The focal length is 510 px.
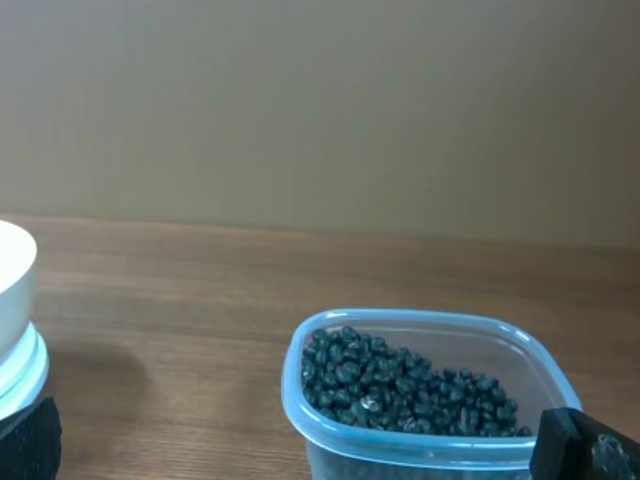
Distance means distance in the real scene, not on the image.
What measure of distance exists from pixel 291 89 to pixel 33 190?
0.351 metres

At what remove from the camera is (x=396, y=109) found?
58.1 cm

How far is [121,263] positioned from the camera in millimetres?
533

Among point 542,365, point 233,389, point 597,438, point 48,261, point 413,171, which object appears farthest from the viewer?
point 413,171

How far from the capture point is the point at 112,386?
1.195 feet

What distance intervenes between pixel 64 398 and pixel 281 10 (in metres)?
0.427

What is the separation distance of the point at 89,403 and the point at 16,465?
0.300m

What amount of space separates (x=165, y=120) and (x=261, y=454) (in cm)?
41.2

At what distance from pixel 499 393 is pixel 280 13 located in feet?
1.414

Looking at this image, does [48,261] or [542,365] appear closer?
[542,365]

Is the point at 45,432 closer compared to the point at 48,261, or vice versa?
the point at 45,432

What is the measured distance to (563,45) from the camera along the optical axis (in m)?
0.552

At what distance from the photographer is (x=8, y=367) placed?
31.2 cm

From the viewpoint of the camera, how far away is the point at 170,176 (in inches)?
24.23

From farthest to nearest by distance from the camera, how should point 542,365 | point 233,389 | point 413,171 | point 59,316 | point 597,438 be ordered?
point 413,171 > point 59,316 > point 233,389 > point 542,365 > point 597,438

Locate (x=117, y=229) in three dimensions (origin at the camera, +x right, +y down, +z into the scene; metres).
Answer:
(-0.249, -0.013, 0.610)

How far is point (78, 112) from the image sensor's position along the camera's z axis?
583 mm

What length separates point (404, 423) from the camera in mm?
278

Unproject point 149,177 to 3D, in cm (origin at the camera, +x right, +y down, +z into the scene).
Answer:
(-21.0, -7.7, 61.7)

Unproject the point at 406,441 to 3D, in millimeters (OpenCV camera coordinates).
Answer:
(41, 96, 240)

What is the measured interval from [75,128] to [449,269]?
18.41 inches

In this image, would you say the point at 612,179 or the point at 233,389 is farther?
the point at 612,179

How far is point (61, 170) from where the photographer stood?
2.011 feet
